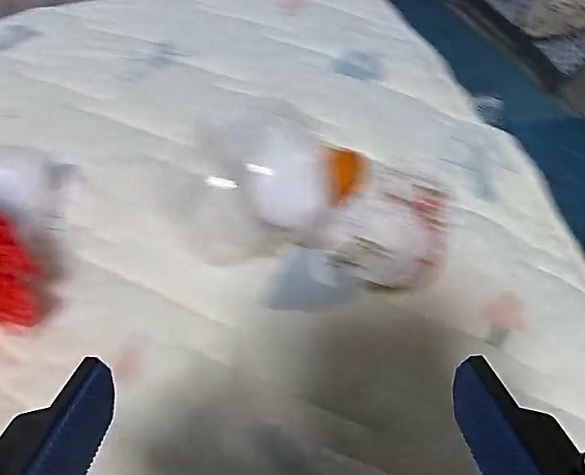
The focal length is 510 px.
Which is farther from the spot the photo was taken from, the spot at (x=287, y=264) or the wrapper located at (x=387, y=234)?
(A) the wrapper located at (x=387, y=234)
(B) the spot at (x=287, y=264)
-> B
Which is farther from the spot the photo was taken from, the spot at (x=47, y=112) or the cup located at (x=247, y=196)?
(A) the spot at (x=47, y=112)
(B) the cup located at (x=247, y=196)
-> A
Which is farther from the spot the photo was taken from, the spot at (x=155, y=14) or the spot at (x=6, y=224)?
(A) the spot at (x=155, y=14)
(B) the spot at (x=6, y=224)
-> A
